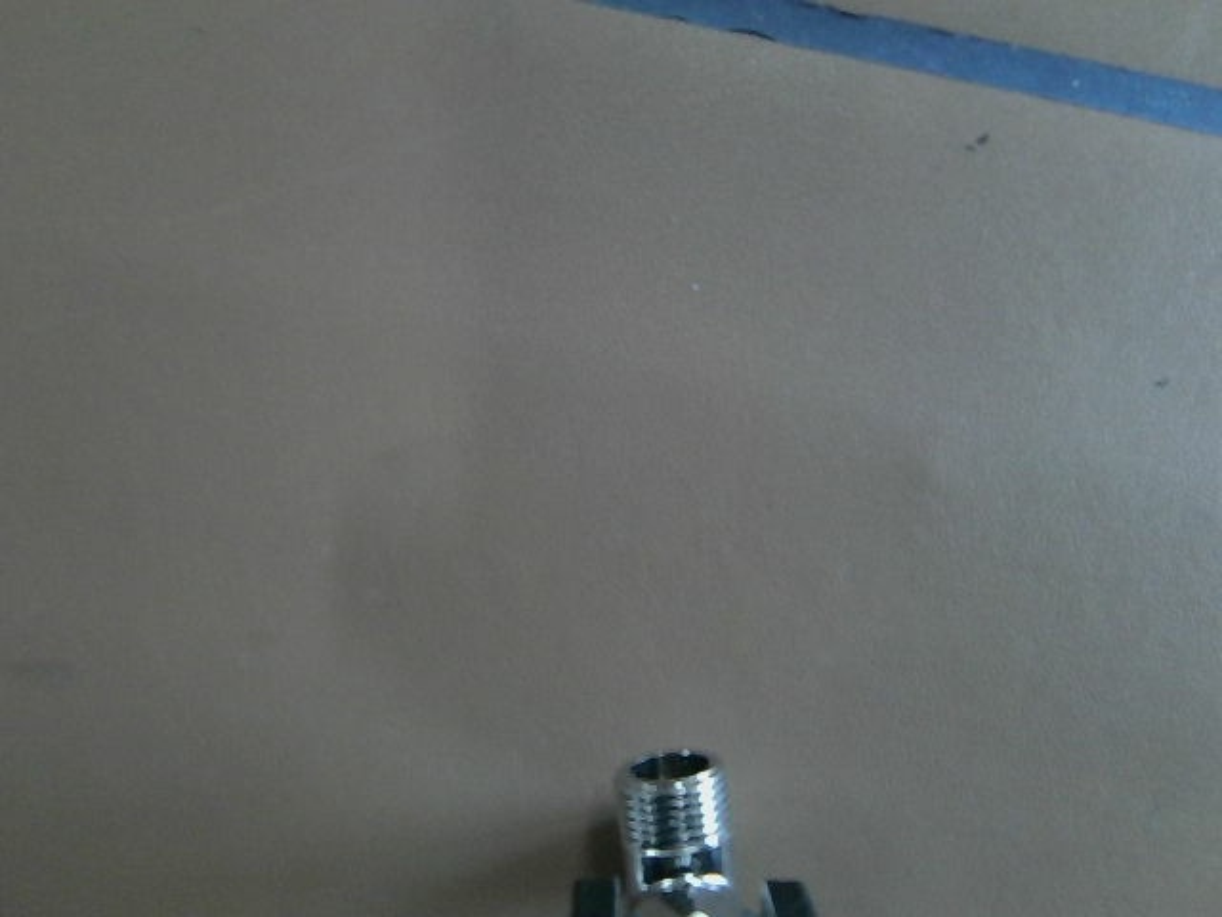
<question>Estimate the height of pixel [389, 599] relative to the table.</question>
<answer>0.0 centimeters</answer>
